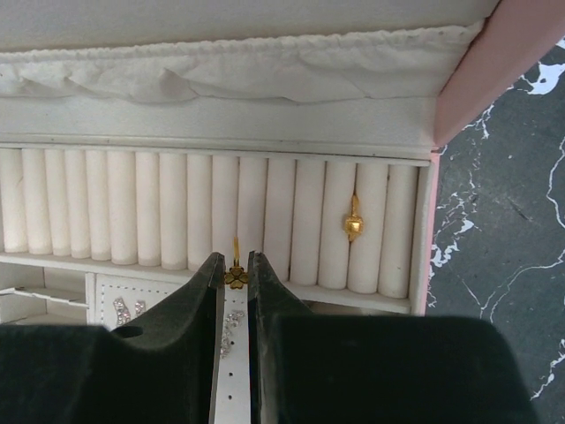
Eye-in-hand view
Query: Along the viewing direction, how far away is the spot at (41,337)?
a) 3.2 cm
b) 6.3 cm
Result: a) 3.2 cm
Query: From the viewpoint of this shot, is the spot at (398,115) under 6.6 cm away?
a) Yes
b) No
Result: b) No
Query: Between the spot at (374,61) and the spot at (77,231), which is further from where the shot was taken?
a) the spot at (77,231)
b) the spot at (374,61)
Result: a) the spot at (77,231)
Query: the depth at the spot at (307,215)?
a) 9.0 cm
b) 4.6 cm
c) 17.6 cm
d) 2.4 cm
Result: c) 17.6 cm
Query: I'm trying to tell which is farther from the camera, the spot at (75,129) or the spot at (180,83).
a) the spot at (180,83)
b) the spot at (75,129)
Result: b) the spot at (75,129)
